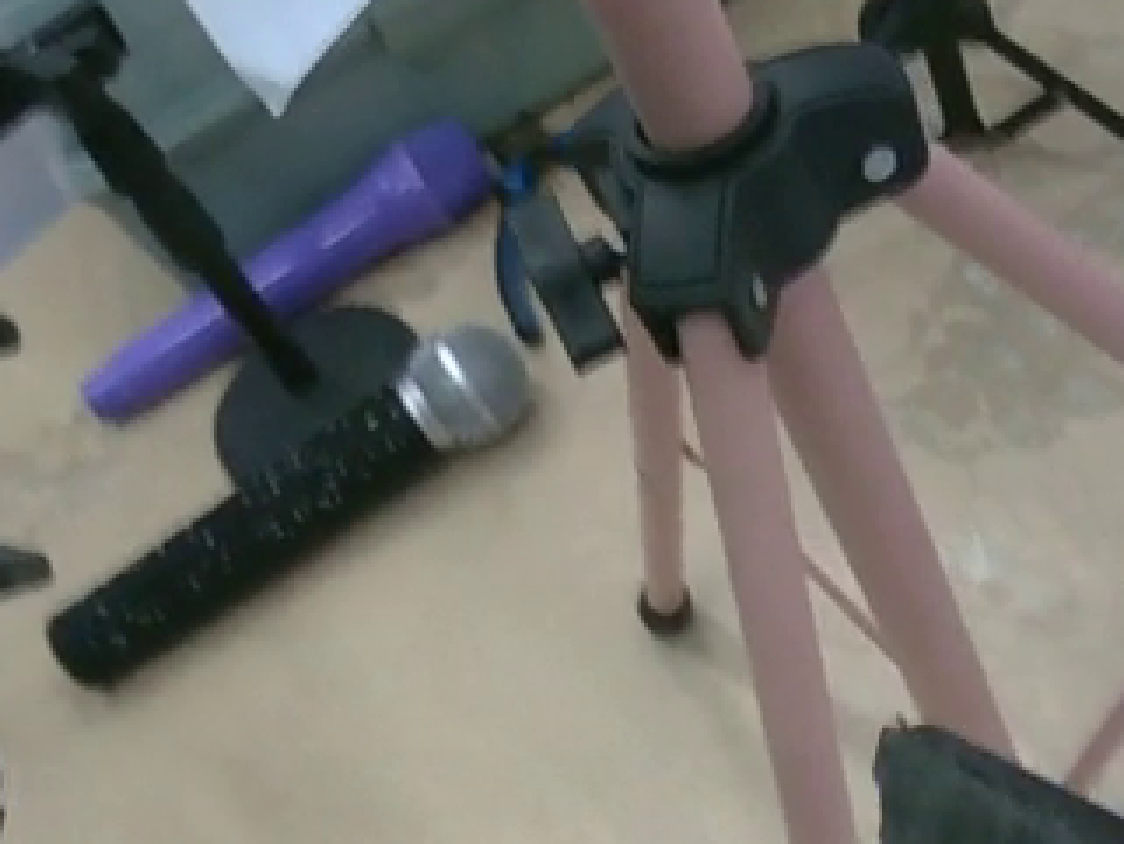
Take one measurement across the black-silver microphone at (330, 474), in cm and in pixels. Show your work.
Real size ≈ 23.6 cm
Opposite edges: (53, 653), (521, 351)
Apparent size = √((521 − 53)² + (653 − 351)²) = 557 px
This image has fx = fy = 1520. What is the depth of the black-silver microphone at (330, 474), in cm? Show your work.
Distance from the camera = focal length × real size ÷ apparent size = 1520 × 23.6 ÷ 557 = 64.4 cm
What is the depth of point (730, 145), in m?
0.242
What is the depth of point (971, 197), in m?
0.274
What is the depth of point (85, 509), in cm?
75.2
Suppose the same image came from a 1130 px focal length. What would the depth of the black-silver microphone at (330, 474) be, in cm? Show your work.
Distance from the camera = focal length × real size ÷ apparent size = 1130 × 23.6 ÷ 557 = 47.9 cm
